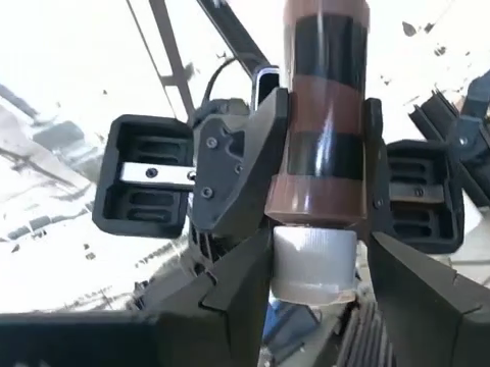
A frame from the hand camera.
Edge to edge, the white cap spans 24 mm.
